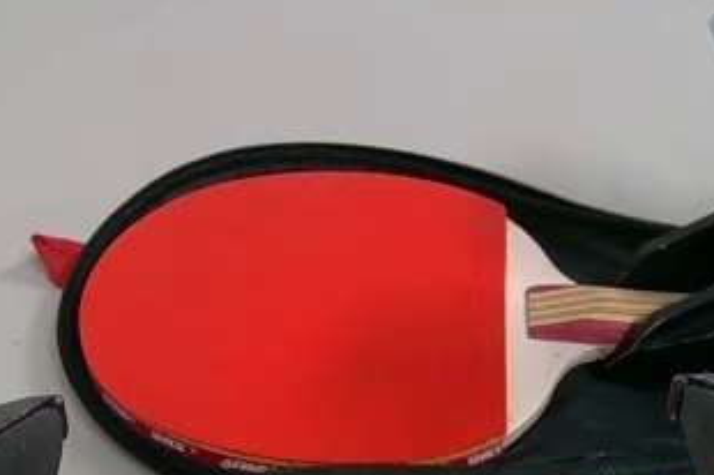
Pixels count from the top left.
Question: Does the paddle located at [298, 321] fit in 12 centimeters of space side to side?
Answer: No

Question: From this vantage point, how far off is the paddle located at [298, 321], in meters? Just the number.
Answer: 0.298

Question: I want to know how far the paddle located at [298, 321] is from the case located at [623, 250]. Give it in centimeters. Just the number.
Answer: 12.4

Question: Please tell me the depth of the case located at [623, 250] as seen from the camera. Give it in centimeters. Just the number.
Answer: 32.5

